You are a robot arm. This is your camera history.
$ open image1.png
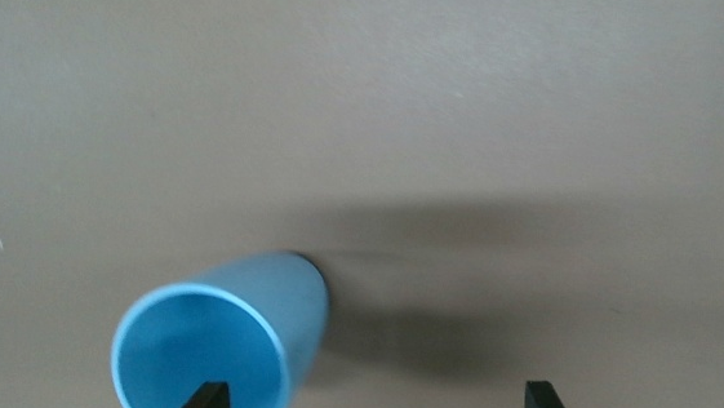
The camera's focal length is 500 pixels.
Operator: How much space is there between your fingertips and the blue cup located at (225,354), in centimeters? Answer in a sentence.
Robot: The straight-line distance between the gripper tips and the blue cup located at (225,354) is 14.4 centimeters.
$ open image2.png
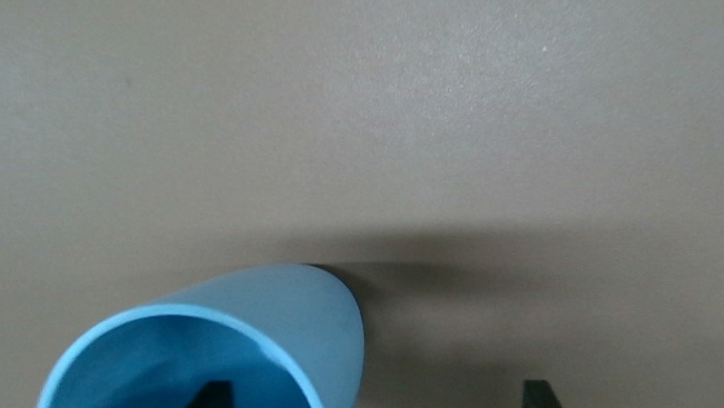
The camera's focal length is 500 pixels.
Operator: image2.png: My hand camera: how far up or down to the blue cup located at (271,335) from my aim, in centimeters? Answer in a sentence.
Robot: Measured in the wrist cam image, the blue cup located at (271,335)'s vertical distance from the end effector's aim line is 3.1 centimeters up.
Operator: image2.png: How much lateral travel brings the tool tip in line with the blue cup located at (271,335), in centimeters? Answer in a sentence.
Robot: To line the gripper up with the blue cup located at (271,335), it needs to move 2.5 centimeters left.
